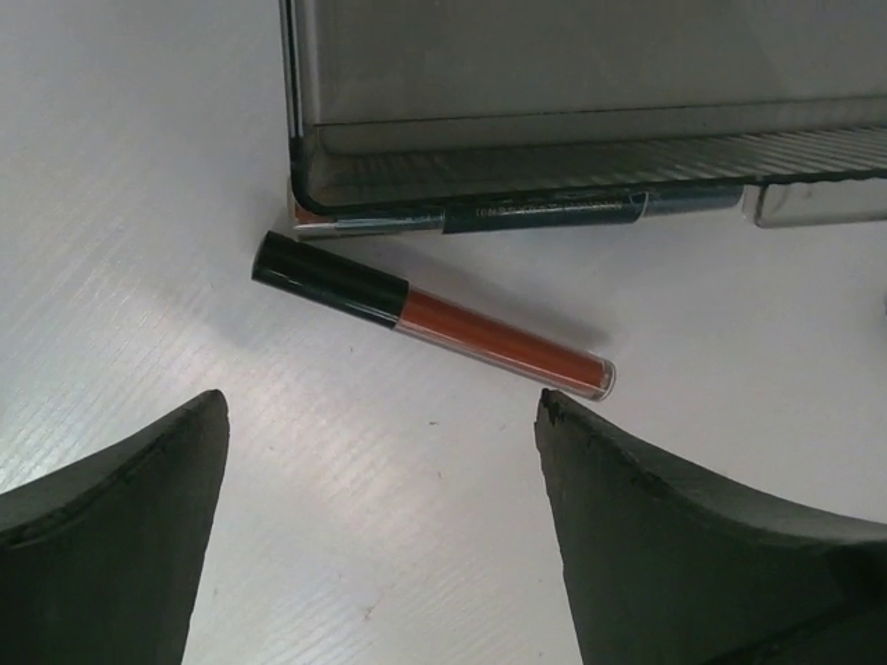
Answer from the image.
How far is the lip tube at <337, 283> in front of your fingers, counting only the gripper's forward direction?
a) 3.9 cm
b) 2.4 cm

b)

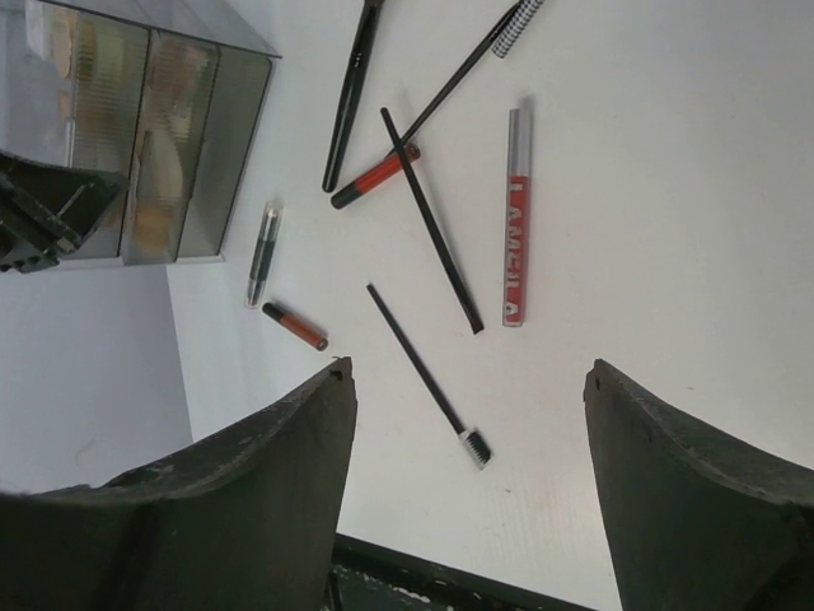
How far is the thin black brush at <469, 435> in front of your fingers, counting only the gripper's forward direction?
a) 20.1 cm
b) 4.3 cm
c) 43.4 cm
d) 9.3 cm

d)

